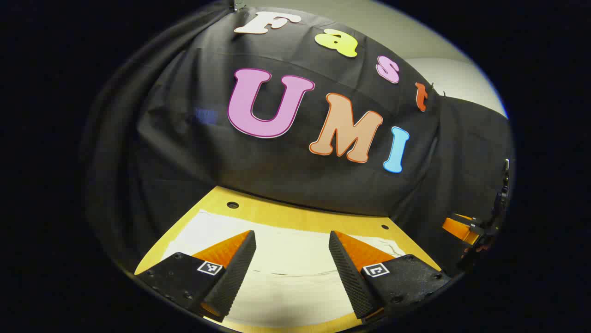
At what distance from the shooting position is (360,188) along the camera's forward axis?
0.773 m

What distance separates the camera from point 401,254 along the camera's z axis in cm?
44.5

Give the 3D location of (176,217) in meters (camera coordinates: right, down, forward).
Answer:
(-0.638, 0.287, 0.561)

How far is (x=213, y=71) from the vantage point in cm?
45.8

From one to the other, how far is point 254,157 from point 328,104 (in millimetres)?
431

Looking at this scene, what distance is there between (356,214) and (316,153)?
53.2cm

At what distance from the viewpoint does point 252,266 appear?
314 millimetres

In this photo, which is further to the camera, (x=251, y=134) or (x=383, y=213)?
(x=383, y=213)

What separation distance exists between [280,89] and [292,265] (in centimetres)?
73.8

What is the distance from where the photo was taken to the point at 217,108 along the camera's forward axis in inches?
21.44

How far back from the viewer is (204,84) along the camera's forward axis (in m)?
0.478

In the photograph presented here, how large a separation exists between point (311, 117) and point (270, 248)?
1.967 feet

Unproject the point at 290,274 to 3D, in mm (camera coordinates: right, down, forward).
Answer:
(-13, 333, 315)

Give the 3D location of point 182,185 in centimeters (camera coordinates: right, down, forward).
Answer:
(-58.5, 9.1, 59.7)

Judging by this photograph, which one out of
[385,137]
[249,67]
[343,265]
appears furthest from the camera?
[385,137]

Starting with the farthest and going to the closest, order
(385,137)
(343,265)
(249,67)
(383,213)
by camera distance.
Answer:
(383,213) > (385,137) > (249,67) > (343,265)

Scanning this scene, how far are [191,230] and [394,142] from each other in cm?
103.9

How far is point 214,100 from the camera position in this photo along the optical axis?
0.524 m

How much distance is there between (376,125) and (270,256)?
0.787 m

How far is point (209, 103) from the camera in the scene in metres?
0.525

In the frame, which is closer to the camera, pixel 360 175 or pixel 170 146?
pixel 170 146

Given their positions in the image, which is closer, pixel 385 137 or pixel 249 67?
pixel 249 67

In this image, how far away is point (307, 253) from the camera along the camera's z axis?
0.425 m
